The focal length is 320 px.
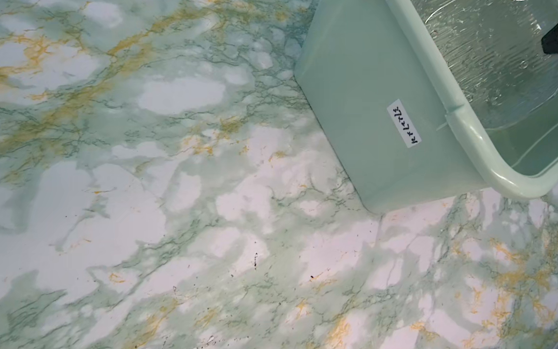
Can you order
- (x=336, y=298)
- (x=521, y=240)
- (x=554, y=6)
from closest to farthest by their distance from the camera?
(x=336, y=298) → (x=554, y=6) → (x=521, y=240)

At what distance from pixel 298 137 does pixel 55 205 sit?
0.233m

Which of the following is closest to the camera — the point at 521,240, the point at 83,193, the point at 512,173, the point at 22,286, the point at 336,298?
the point at 512,173

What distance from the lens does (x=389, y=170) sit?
0.302 m

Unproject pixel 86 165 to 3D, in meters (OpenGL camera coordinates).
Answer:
(-0.166, 0.007, -0.311)

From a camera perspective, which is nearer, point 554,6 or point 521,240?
point 554,6

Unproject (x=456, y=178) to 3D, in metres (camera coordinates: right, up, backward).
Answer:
(0.138, -0.003, -0.235)

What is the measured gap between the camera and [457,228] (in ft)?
1.325

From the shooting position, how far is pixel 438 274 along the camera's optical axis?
37.6cm

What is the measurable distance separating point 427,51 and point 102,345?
320mm

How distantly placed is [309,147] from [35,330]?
0.925 feet

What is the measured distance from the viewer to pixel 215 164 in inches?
13.47

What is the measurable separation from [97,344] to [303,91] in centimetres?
30.3

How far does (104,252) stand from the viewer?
0.964 ft

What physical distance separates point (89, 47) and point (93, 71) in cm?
2.4

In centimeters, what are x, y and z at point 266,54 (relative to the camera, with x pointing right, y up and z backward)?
(-1.1, 13.5, -39.9)

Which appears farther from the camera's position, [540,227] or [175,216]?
[540,227]

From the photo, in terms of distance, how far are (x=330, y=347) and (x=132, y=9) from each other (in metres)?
0.386

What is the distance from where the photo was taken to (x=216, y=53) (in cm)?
38.0

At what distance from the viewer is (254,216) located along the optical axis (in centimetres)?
33.8

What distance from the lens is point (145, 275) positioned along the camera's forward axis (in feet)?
0.973

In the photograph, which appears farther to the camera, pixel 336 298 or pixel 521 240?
pixel 521 240

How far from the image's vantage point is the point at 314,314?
32.3 cm
